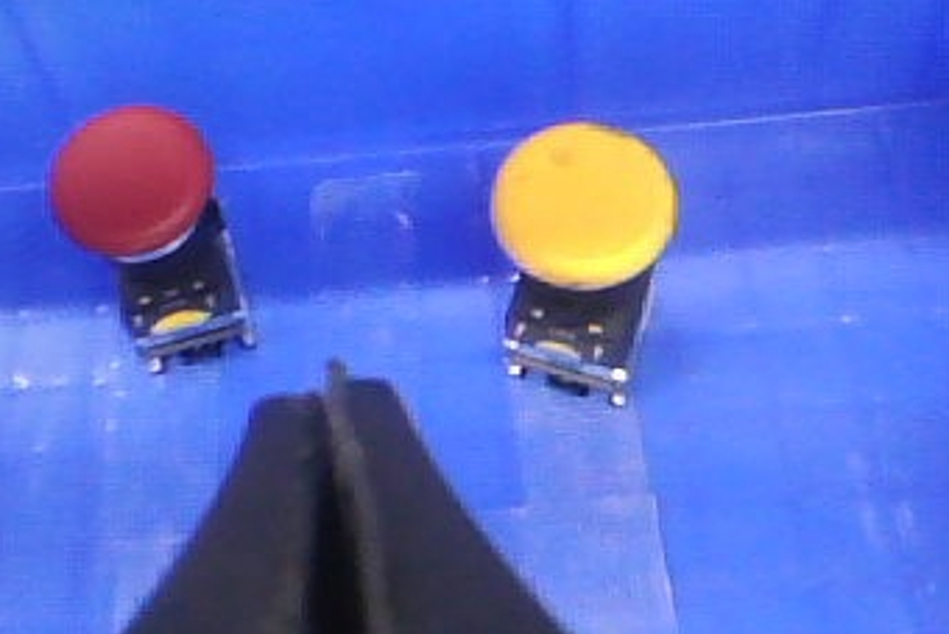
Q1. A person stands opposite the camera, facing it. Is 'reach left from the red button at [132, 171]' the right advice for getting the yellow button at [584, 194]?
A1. yes

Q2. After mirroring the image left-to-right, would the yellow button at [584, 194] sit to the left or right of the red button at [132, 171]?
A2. left

